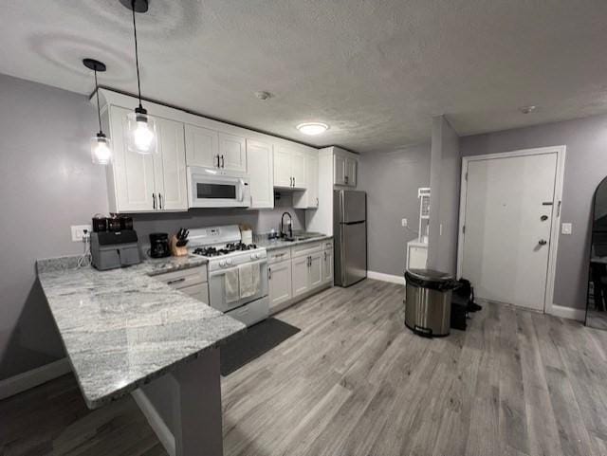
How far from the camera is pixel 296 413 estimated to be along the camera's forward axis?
1717 mm

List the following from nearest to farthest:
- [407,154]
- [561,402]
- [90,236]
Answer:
[561,402], [90,236], [407,154]

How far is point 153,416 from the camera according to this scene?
154 cm

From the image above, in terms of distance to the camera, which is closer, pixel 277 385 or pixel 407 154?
pixel 277 385

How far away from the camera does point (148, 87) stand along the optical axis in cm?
205

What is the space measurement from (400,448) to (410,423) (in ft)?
0.70

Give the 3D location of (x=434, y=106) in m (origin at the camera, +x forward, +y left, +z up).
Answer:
(2.49, -1.32, 1.22)

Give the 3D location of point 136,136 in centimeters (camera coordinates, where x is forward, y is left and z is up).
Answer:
(144, 97, 53)

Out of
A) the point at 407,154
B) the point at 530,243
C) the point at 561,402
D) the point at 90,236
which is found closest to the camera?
the point at 561,402

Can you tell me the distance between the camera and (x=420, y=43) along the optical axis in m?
1.51

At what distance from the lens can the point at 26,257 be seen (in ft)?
6.48

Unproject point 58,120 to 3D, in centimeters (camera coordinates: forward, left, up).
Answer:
(207, 205, 89)

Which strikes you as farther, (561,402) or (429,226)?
(429,226)

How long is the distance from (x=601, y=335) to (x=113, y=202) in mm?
5054

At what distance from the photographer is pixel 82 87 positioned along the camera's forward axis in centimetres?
206

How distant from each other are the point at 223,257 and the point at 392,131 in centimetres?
267

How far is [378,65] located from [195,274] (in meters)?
2.31

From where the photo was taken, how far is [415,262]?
3.70 meters

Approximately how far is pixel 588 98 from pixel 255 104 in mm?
3110

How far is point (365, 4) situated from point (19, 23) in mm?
1823

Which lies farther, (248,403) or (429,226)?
(429,226)

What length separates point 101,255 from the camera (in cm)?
198

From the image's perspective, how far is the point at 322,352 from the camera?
240cm
